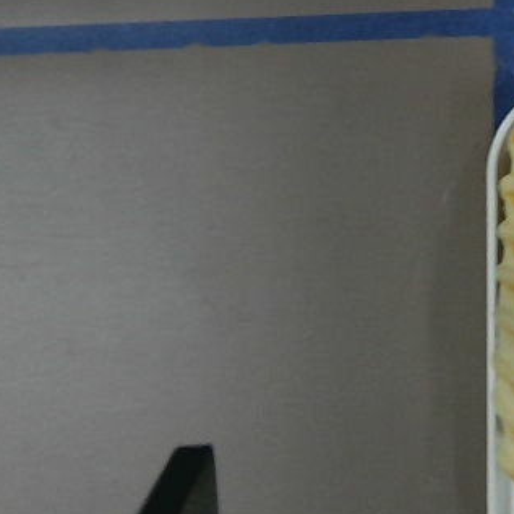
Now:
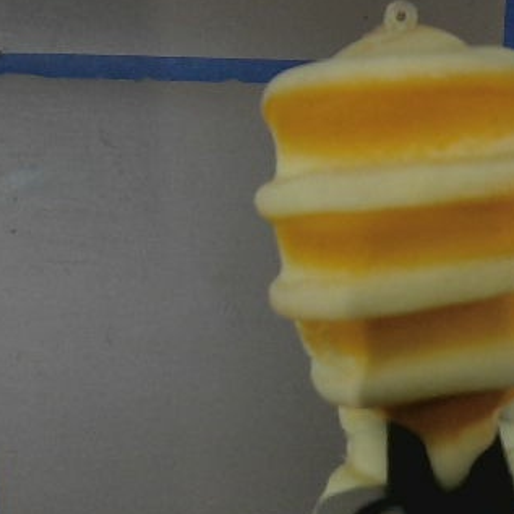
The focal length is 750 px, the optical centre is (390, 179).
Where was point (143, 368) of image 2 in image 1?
[113, 382]
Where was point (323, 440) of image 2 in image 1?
[322, 450]
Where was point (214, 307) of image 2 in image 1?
[190, 305]
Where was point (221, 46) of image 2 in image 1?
[180, 7]
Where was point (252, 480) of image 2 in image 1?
[244, 503]
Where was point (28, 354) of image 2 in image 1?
out of view
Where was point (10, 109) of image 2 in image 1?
out of view
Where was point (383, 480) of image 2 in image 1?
on the gripper
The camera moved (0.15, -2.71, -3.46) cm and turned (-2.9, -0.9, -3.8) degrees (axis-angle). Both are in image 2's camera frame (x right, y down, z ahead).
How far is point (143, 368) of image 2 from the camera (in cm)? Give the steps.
Match in image 1: (113, 382)
Lens distortion: small
With the camera's turn undone = (113, 382) rotated by (2.9, 0.9, 3.8) degrees = (118, 323)
Disparity in y = 323 - 368 = -45 px
Pixels from centre = 323 - 179 = 144 px
Depth = (focal length * move down - pixels from centre * move ahead) / disparity = (750 * (-2.71) - 144 * (-3.46)) / (-45) = (-2032.5 - (-498.24)) / (-45) = -1534.26 / (-45) = 34.1 cm
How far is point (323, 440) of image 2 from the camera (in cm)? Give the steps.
Match in image 1: (322, 450)
Lens distortion: small
With the camera's turn undone = (322, 450) rotated by (2.9, 0.9, 3.8) degrees = (319, 403)
Disparity in y = 403 - 440 = -37 px
Pixels from centre = 403 - 179 = 224 px
Depth = (focal length * move down - pixels from centre * move ahead) / disparity = (750 * (-2.71) - 224 * (-3.46)) / (-37) = (-2032.5 - (-775.04)) / (-37) = -1257.46 / (-37) = 34.0 cm
